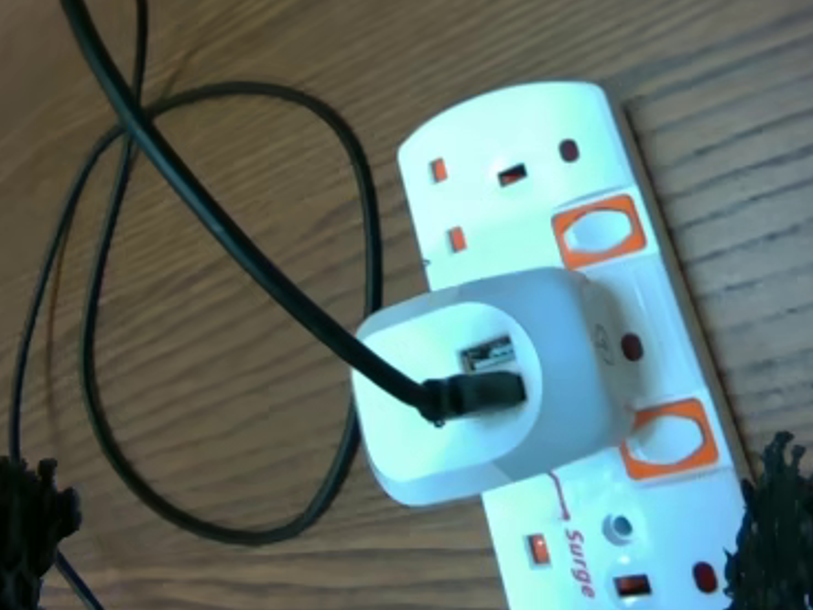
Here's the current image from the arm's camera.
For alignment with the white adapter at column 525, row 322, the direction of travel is right.
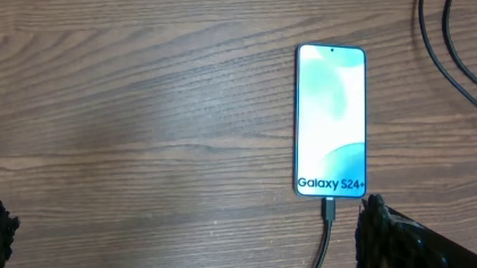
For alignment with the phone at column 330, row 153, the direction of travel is right.
